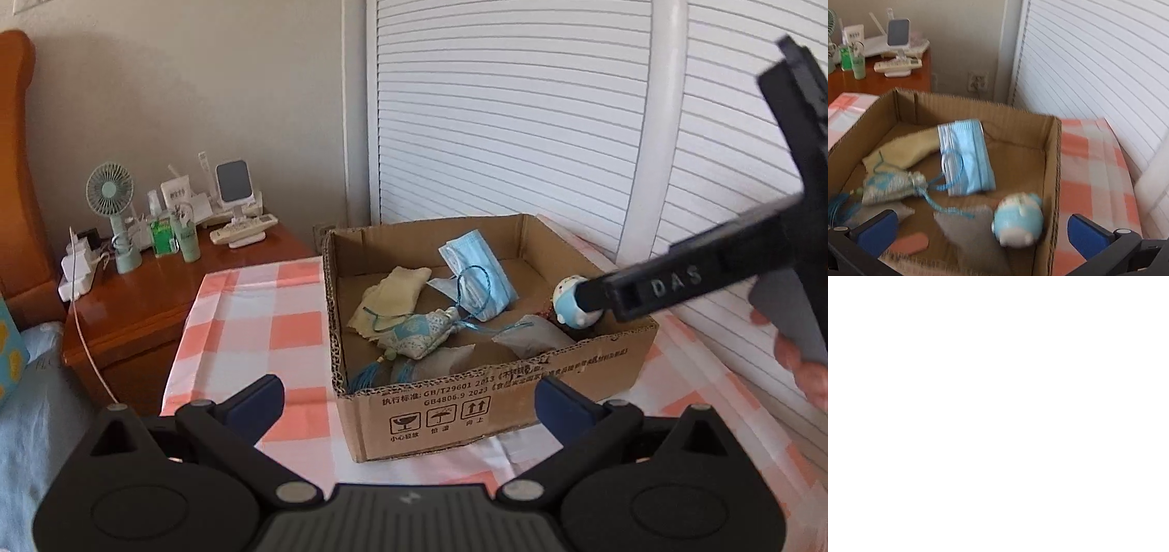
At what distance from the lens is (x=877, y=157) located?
31.6 cm

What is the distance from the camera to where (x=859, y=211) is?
0.244 meters

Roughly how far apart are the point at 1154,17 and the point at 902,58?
663 millimetres

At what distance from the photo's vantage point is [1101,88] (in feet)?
1.700

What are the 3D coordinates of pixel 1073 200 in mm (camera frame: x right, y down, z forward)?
(101, 82, 334)

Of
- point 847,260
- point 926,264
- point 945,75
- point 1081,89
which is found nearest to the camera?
point 847,260

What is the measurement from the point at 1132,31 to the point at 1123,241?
1.447 feet

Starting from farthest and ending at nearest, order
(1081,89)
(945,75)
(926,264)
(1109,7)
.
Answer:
1. (945,75)
2. (1081,89)
3. (1109,7)
4. (926,264)

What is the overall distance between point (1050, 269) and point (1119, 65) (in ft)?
1.348

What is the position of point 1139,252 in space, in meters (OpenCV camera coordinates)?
(0.051, 0.039, 0.077)

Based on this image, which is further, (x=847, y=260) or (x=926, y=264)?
(x=926, y=264)

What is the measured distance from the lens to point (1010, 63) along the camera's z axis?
3.384ft

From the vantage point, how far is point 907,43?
0.668 m

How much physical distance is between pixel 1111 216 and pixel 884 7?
918mm

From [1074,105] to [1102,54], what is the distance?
6.26 inches

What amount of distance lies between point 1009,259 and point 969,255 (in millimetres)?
43

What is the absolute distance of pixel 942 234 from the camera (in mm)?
256

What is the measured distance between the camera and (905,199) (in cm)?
28.2

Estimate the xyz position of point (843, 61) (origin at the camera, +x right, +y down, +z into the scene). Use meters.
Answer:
(-0.457, -0.236, 0.666)

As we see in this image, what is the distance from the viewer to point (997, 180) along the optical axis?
33.8cm

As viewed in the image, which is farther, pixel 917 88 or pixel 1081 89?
pixel 917 88

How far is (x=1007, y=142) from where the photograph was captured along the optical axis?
39.8 centimetres
